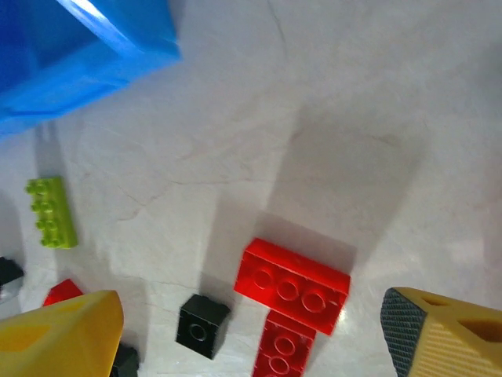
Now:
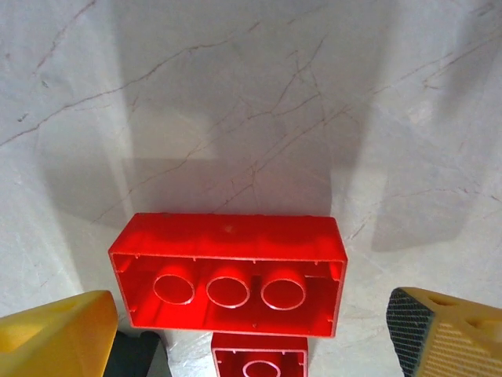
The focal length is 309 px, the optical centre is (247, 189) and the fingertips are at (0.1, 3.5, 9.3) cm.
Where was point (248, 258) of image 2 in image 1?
[304, 275]
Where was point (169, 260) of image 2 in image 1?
[267, 264]
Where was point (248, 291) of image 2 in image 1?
[297, 294]
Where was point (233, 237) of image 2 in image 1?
[299, 265]
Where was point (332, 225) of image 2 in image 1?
[345, 278]
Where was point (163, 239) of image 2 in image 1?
[268, 253]
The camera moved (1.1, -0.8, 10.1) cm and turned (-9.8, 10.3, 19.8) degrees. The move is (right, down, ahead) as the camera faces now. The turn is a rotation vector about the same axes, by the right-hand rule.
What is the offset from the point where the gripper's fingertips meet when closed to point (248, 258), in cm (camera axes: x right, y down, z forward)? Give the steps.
Match in image 1: (304, 275)
Lens distortion: small
With the camera's turn undone = (304, 275) rotated by (9.8, -10.3, -19.8) degrees = (264, 206)
Shift in y = 206 - 258 = -52 px
Pixels from centre = 206 - 189 = 17 px
Depth = (focal length * move down - pixels from centre * move ahead) / shift = (309 * (-0.8) - 17 * 10.1) / (-52) = (-247.2 - 171.7) / (-52) = -418.9 / (-52) = 8.1 cm
Right of the camera = (x - centre x) * depth / focal length = (248 - 247) * 8.1 / 309 = 0.0 cm
Down from the camera = (y - centre y) * depth / focal length = (258 - 189) * 8.1 / 309 = 1.8 cm
From the fingertips = (right, down, depth) - fingertips = (0.0, 1.8, 8.1) - (0.1, 3.5, 9.3) = (-0.1, -1.7, -1.2) cm
Would the fingertips close on that exact spot? no
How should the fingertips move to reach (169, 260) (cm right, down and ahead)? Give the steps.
Match in image 1: (267, 264)
Lens distortion: small
With the camera's turn undone = (267, 264) rotated by (9.8, -10.3, -19.8) degrees = (227, 209)
Shift in x = 227 - 169 = 58 px
Pixels from centre = 227 - 247 = -20 px
Depth = (focal length * move right - pixels from centre * move ahead) / shift = (309 * 1.1 - (-20) * 10.1) / 58 = (339.9 - (-202)) / 58 = 541.9 / 58 = 9.3 cm
Right of the camera = (x - centre x) * depth / focal length = (169 - 247) * 9.3 / 309 = -2.3 cm
Down from the camera = (y - centre y) * depth / focal length = (260 - 189) * 9.3 / 309 = 2.1 cm
From the fingertips = (right, down, depth) - fingertips = (-2.3, 2.1, 9.3) - (0.1, 3.5, 9.3) = (-2.4, -1.4, 0.0) cm
Would the fingertips close on that exact spot? maybe
